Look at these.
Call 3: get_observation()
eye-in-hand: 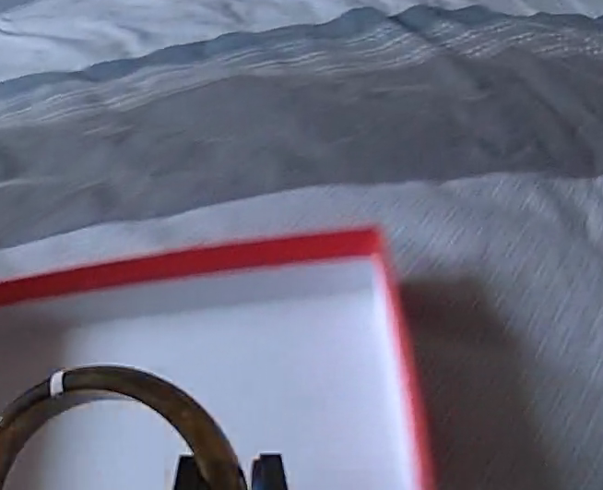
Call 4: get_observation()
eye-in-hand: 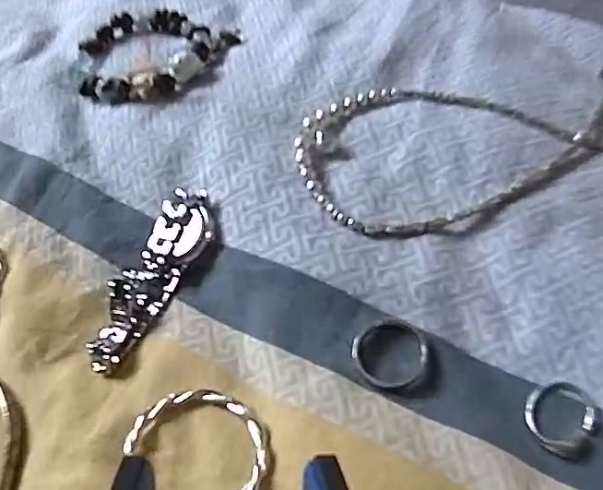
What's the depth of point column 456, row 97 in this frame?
201 mm
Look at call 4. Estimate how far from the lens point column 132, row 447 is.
144 mm
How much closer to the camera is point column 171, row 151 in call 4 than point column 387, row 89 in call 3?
175 mm
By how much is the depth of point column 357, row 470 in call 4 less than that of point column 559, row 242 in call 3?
125 mm
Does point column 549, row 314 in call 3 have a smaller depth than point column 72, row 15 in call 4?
yep
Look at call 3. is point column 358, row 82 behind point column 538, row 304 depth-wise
yep
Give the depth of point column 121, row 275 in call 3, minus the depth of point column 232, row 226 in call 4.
59 mm
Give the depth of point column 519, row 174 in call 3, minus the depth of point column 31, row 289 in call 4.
122 mm
